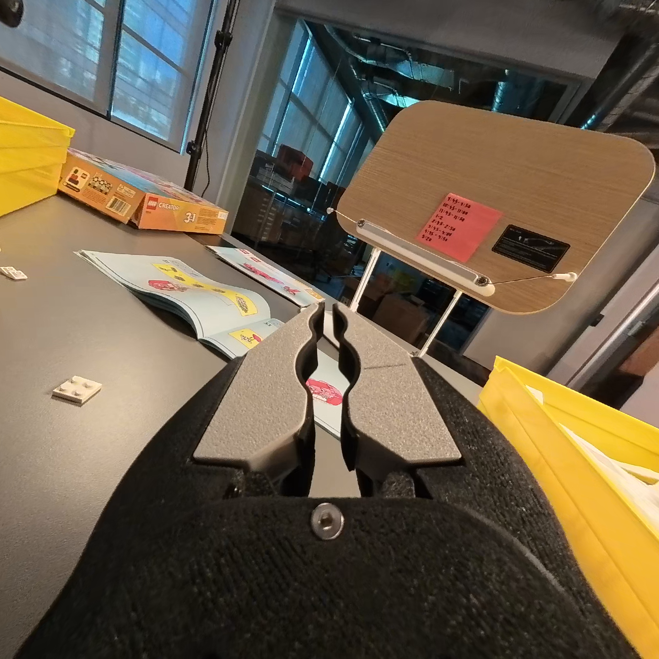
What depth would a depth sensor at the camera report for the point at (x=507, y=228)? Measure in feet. Roughly 1.1 feet.
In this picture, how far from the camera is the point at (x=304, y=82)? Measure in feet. Roughly 13.1 feet.
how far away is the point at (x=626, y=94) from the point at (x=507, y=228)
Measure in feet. Roughly 10.1 feet.
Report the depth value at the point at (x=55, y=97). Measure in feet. Roughly 6.9 feet.
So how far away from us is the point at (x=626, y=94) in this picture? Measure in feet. Roughly 6.8 feet.
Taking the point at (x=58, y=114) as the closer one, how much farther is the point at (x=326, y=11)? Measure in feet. Roughly 1.3 feet.
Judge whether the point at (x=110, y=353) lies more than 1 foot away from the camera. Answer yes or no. No.
